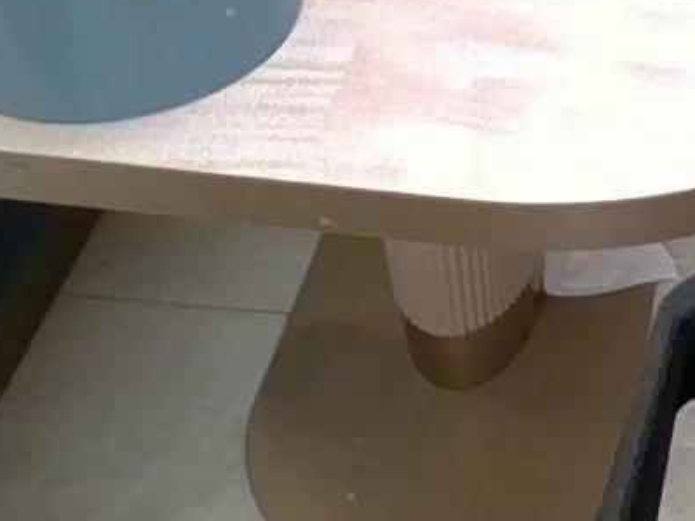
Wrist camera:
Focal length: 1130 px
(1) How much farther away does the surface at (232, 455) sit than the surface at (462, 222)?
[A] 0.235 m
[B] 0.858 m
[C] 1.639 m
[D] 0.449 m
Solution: [B] 0.858 m
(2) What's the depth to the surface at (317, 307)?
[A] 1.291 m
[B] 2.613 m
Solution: [A] 1.291 m
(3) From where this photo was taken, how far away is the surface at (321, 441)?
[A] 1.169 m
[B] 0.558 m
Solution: [A] 1.169 m
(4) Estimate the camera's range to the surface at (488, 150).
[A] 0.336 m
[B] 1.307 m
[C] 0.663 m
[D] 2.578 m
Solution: [A] 0.336 m
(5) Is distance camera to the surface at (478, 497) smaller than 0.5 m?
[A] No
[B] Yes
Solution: [A] No
